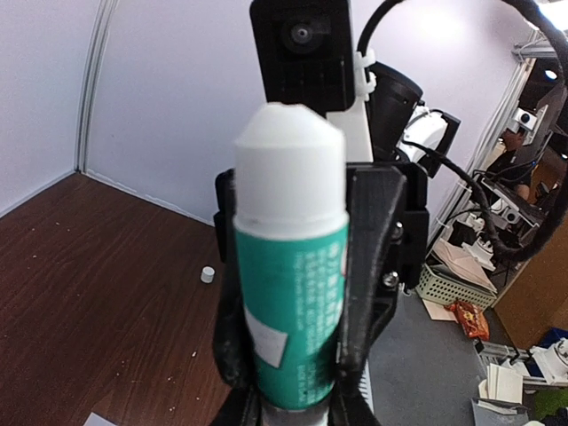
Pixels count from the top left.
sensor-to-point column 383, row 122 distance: 18.2 cm
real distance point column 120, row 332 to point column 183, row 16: 67.9 cm
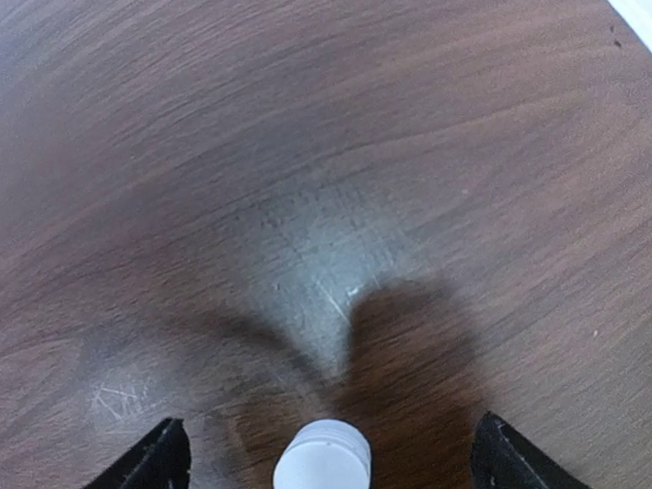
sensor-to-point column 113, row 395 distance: 11.6 cm
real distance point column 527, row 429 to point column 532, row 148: 8.8 cm
